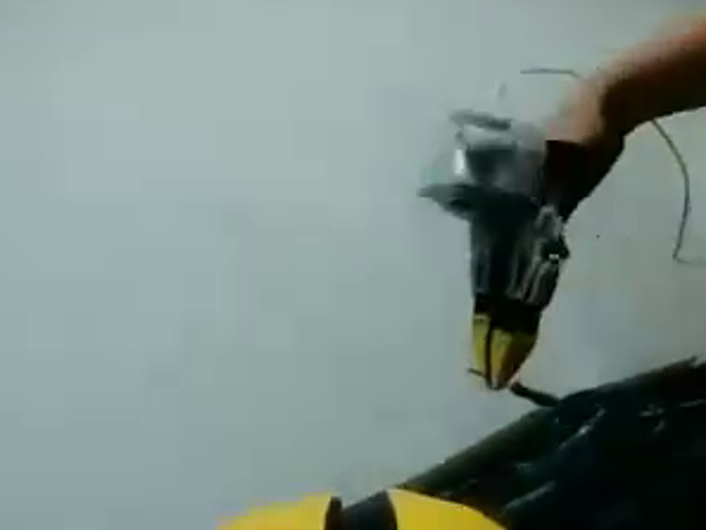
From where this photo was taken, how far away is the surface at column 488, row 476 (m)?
0.380 metres
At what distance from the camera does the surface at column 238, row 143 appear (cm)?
78.2 centimetres
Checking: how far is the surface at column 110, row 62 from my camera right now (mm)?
774 millimetres
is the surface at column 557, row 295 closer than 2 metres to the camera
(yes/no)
yes
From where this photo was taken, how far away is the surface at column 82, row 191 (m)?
0.682 metres
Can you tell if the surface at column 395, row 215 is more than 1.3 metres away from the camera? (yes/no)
no
